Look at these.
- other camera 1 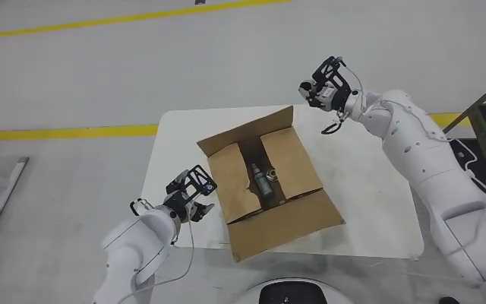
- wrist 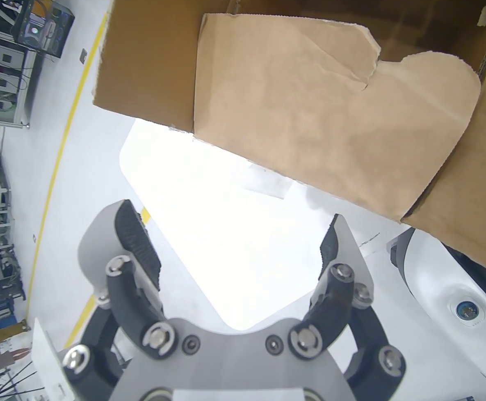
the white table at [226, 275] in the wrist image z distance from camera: 43.1 cm.
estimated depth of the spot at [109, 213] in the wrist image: 9.0 cm.
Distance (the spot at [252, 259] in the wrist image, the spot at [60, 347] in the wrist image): 430.1 cm.
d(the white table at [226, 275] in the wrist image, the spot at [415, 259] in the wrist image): 53.8 cm.
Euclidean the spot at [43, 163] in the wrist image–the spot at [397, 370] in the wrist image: 339.3 cm.
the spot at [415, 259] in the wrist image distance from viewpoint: 54.2 cm.
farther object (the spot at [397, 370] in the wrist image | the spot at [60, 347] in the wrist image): The spot at [60, 347] in the wrist image.
